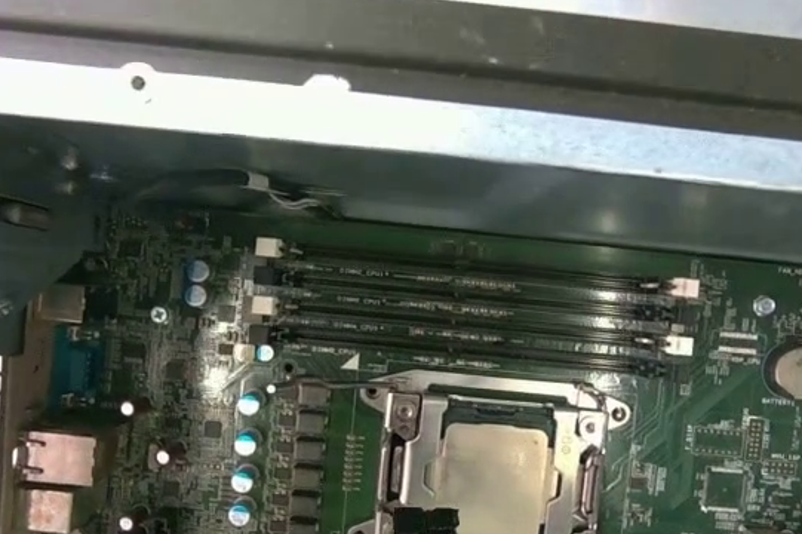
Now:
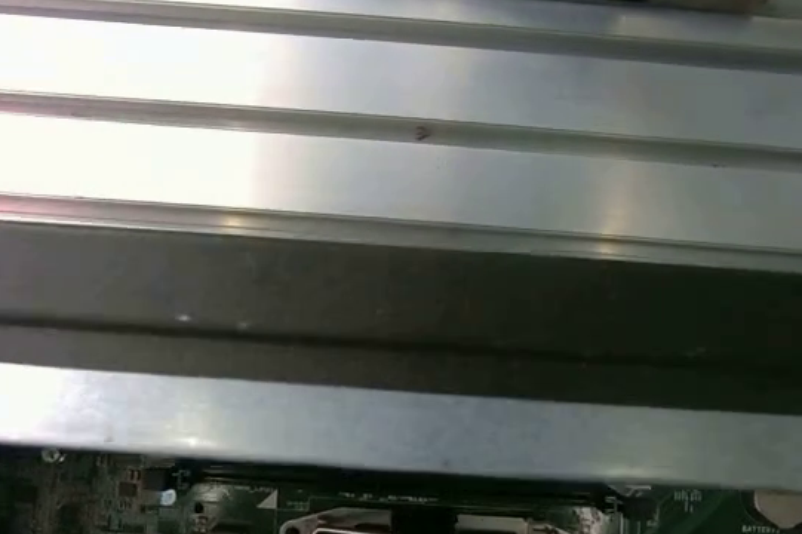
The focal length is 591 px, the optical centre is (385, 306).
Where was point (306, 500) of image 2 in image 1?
[384, 363]
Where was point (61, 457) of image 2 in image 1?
[167, 320]
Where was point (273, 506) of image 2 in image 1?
[355, 367]
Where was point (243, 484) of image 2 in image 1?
[329, 346]
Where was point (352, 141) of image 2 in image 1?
hidden
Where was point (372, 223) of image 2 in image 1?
hidden
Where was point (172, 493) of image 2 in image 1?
[269, 349]
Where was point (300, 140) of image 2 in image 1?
hidden
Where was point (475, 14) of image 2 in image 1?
out of view
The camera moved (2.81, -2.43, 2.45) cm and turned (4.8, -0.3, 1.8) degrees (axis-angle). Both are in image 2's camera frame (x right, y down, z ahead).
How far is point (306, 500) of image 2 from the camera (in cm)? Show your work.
In image 1: (384, 363)
Lens distortion: small
With the camera's turn undone = (384, 363) rotated by (-4.8, 0.3, -1.8) degrees = (390, 413)
Shift in y = 413 − 500 = -87 px
Pixels from centre = 413 − 306 = 107 px
Depth = (focal length × move down − pixels from centre × move ahead) / shift = (591 × (-2.43) − 107 × 2.45) / (-87) = (-1436.13 − 262.15) / (-87) = -1698.28 / (-87) = 19.5 cm
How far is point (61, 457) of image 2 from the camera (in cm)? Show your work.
In image 1: (167, 320)
Lens distortion: small
With the camera's turn undone = (167, 320) rotated by (-4.8, 0.3, -1.8) degrees = (171, 377)
Shift in x = 171 − 61 = 110 px
Pixels from centre = 171 − 385 = -214 px
Depth = (focal length × move right − pixels from centre × move ahead) / shift = (591 × 2.81 − (-214) × 2.45) / 110 = (1660.71 − (-524.3)) / 110 = 2185.01 / 110 = 19.9 cm
